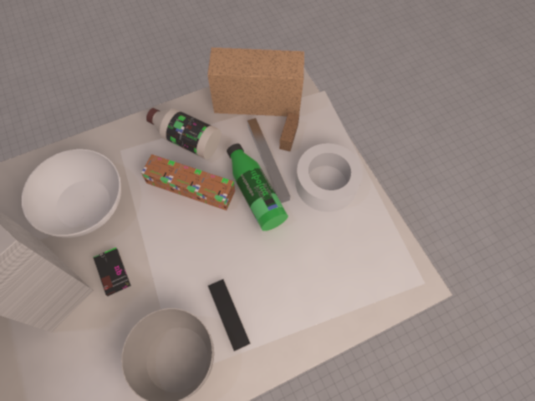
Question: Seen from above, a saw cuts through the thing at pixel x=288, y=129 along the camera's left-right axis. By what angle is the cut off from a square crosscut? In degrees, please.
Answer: 15°

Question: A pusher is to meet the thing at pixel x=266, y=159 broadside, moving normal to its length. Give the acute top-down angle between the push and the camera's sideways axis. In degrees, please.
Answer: 21°

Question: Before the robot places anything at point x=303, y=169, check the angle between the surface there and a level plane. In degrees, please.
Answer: 0°

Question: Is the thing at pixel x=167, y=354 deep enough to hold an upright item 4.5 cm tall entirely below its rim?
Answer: yep

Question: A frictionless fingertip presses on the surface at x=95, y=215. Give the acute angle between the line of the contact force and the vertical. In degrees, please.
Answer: 0°

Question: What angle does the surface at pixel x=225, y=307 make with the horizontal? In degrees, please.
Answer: 0°

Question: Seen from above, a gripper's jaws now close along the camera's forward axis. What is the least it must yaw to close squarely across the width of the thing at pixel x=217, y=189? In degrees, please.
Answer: 20°

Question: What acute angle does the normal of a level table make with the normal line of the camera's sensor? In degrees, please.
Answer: 25°

